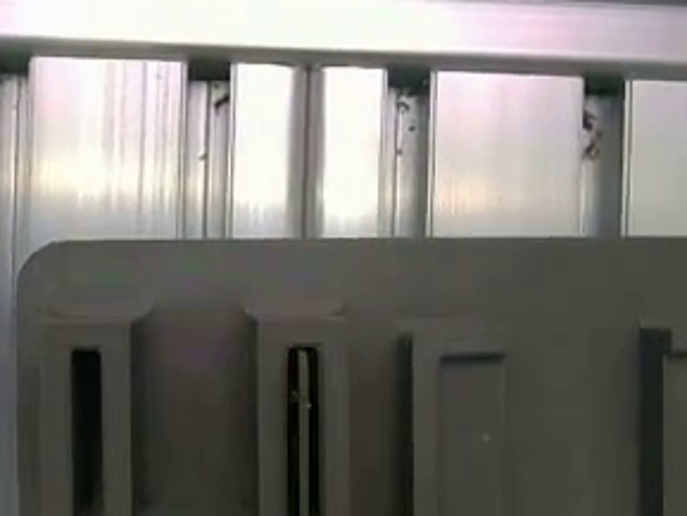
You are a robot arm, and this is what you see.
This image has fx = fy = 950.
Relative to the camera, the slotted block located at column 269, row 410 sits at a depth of 16.8 centimeters.
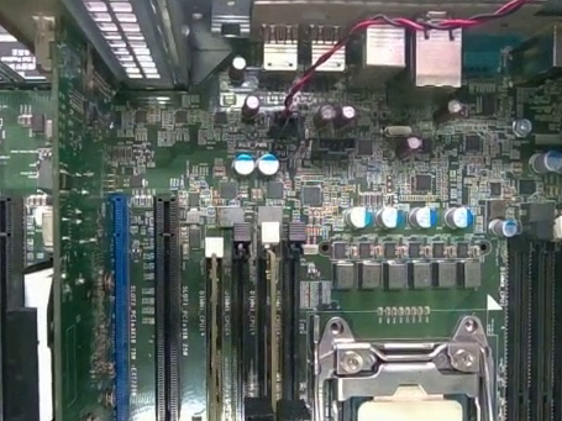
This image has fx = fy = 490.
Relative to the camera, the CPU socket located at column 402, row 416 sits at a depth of 19.5 centimeters.
